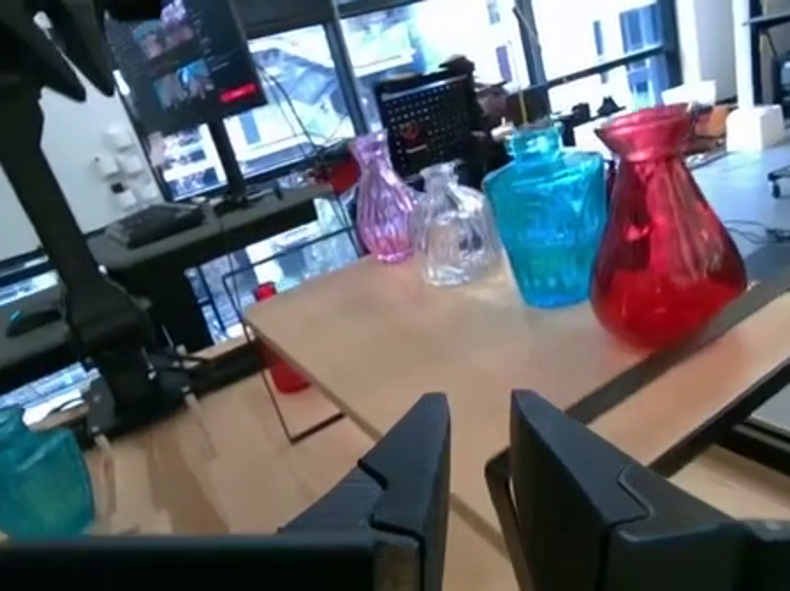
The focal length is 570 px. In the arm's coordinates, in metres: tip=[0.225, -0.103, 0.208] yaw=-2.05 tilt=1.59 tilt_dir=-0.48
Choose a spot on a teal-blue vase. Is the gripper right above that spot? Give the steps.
Teal-blue vase: at (544, 190)
Where the gripper would land: below the image
Error right in the image ≈ 0.055 m
Error up in the image ≈ 0.220 m
Image right, in the arm's axes = (cos(yaw), sin(yaw)) = (cos(-2.05), sin(-2.05)) = (-0.461, -0.887)
Image up, in the arm's axes = (-sin(yaw), cos(yaw)) = (0.887, -0.461)
Move = error right × image right + error up × image up = 0.055 × (-0.461, -0.887) + 0.220 × (0.887, -0.461) = (0.170, -0.150) m
New position = tip + move = (0.225, -0.103) + (0.170, -0.150) = (0.395, -0.253) m
Length of the move = √(0.170² + (-0.150)²) = 0.227 m
Lined up (within 0.02 m)? 0.227 ≥ 0.02, so no
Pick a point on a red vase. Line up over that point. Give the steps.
Red vase: at (669, 273)
Where the gripper would land: below the image
Error right in the image ≈ 0.089 m
Error up in the image ≈ 0.143 m
Image right, in the arm's axes = (cos(yaw), sin(yaw)) = (cos(-2.05), sin(-2.05)) = (-0.461, -0.887)
Image up, in the arm's axes = (-sin(yaw), cos(yaw)) = (0.887, -0.461)
Move = error right × image right + error up × image up = 0.089 × (-0.461, -0.887) + 0.143 × (0.887, -0.461) = (0.086, -0.145) m
New position = tip + move = (0.225, -0.103) + (0.086, -0.145) = (0.311, -0.248) m
Length of the move = √(0.086² + (-0.145)²) = 0.169 m
Lined up already (within 0.02 m)? 0.169 ≥ 0.02, so no
